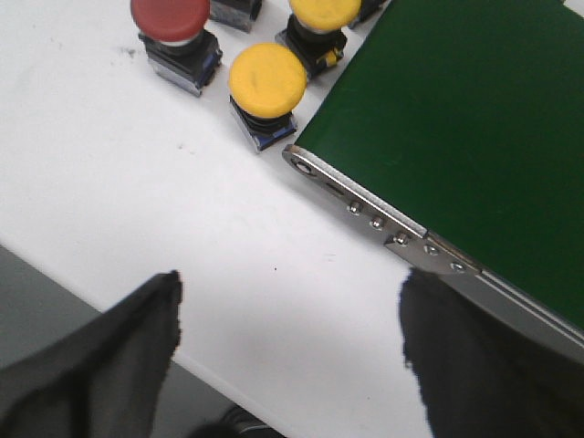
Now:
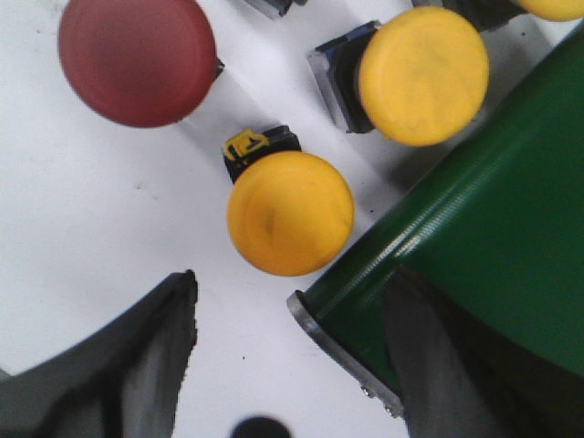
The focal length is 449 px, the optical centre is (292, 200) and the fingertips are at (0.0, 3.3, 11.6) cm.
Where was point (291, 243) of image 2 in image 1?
[268, 89]
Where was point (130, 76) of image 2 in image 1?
[166, 8]
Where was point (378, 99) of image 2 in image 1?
[299, 3]
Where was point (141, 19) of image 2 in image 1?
out of view
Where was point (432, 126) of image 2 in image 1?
[334, 14]
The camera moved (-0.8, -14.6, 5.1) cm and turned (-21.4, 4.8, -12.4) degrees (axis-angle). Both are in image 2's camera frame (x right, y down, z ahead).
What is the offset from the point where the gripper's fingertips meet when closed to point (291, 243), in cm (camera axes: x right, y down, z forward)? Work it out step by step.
In image 1: (268, 89)
Lens distortion: small
With the camera's turn undone = (268, 89) rotated by (21.4, -4.8, 12.4) degrees = (272, -126)
Shift in y = -126 - 243 = -369 px
Pixels from centre = -126 - 200 = -326 px
Depth = (focal length * move down - pixels from centre * move ahead) / shift = (449 * (-14.6) - (-326) * 5.1) / (-369) = (-6555.4 - (-1662.6)) / (-369) = -4892.8 / (-369) = 13.3 cm
Right of the camera = (x - centre x) * depth / focal length = (291 - 292) * 13.3 / 449 = 0.0 cm
Down from the camera = (y - centre y) * depth / focal length = (243 - 200) * 13.3 / 449 = 1.3 cm
From the fingertips = (right, down, depth) - fingertips = (0.0, 1.3, 13.3) - (0.0, 3.3, 11.6) = (0.0, -2.0, 1.7) cm
Between the fingers? no
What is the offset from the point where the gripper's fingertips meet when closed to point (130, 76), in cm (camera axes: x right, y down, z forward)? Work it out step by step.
In image 1: (166, 8)
Lens distortion: small
With the camera's turn undone = (166, 8) rotated by (21.4, -4.8, 12.4) degrees = (160, -291)
Shift in y = -291 - 76 = -367 px
Pixels from centre = -291 - 200 = -491 px
Depth = (focal length * move down - pixels from centre * move ahead) / shift = (449 * (-14.6) - (-491) * 5.1) / (-367) = (-6555.4 - (-2504.1)) / (-367) = -4051.3 / (-367) = 11.0 cm
Right of the camera = (x - centre x) * depth / focal length = (130 - 292) * 11.0 / 449 = -4.0 cm
Down from the camera = (y - centre y) * depth / focal length = (76 - 200) * 11.0 / 449 = -3.0 cm
From the fingertips = (right, down, depth) - fingertips = (-4.0, -3.0, 11.0) - (0.0, 3.3, 11.6) = (-4.0, -6.3, -0.6) cm
Between the fingers? no
